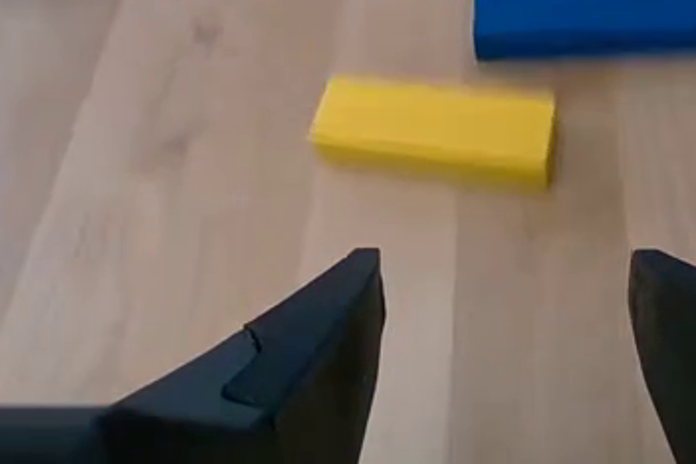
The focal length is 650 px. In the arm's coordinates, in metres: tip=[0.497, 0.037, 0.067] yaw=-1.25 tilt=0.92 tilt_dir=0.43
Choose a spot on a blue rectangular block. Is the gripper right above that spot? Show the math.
Blue rectangular block: pixel (587, 16)
Where the gripper would land: (523, 385)
Gap right in the image ≈ 0.027 m
Gap up in the image ≈ 0.105 m
Image right, in the arm's axes = (cos(yaw), sin(yaw)) = (cos(-1.25), sin(-1.25)) = (0.315, -0.949)
Image up, in the arm's axes = (-sin(yaw), cos(yaw)) = (0.949, 0.315)
Move = gap right × image right + gap up × image up = 0.027 × (0.315, -0.949) + 0.105 × (0.949, 0.315) = (0.108, 0.007) m
Target = tip + move = (0.497, 0.037) + (0.108, 0.007) = (0.605, 0.044) m
Distance to move = √(0.108² + 0.007²) = 0.108 m
Lined up (within 0.02 m)? 0.108 ≥ 0.02, so no
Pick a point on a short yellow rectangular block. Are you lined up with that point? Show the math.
Short yellow rectangular block: pixel (433, 129)
Where the gripper would land: (523, 385)
Gap right in the image ≈ -0.021 m
Gap up in the image ≈ 0.070 m
Image right, in the arm's axes = (cos(yaw), sin(yaw)) = (cos(-1.25), sin(-1.25)) = (0.315, -0.949)
Image up, in the arm's axes = (-sin(yaw), cos(yaw)) = (0.949, 0.315)
Move = gap right × image right + gap up × image up = -0.021 × (0.315, -0.949) + 0.070 × (0.949, 0.315) = (0.060, 0.042) m
Target = tip + move = (0.497, 0.037) + (0.060, 0.042) = (0.557, 0.079) m
Distance to move = √(0.060² + 0.042²) = 0.073 m
Lined up (within 0.02 m)? 0.073 ≥ 0.02, so no
